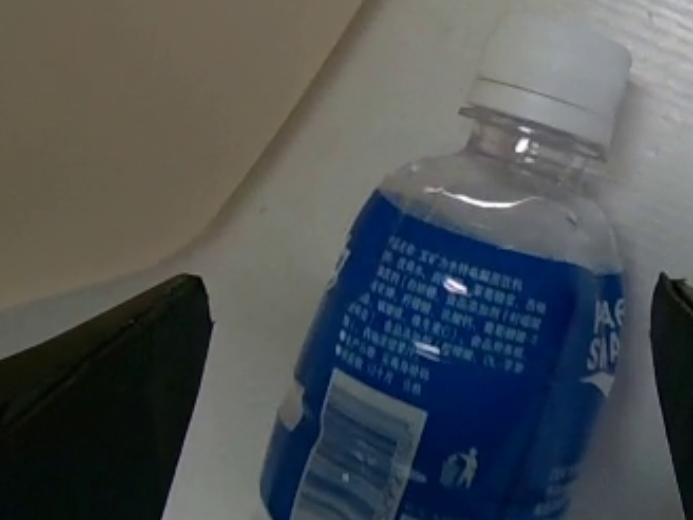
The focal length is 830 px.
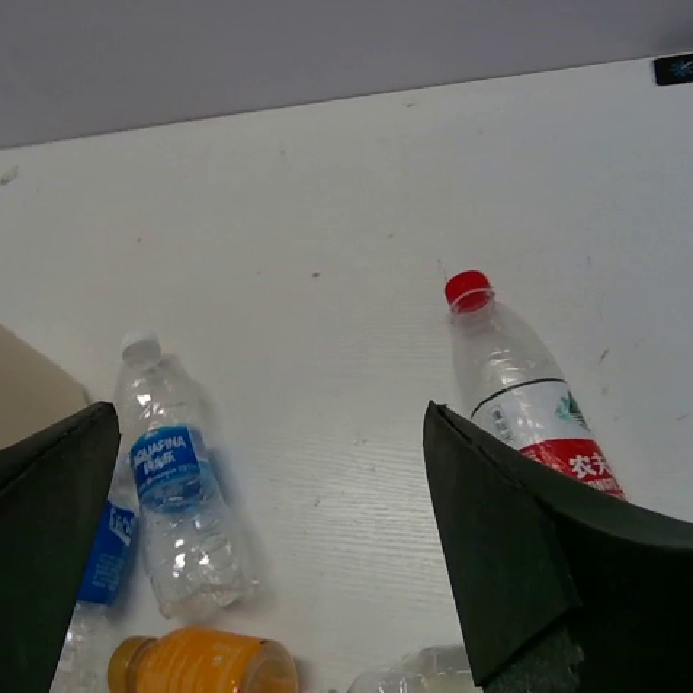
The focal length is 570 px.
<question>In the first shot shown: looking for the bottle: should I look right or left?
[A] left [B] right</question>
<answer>B</answer>
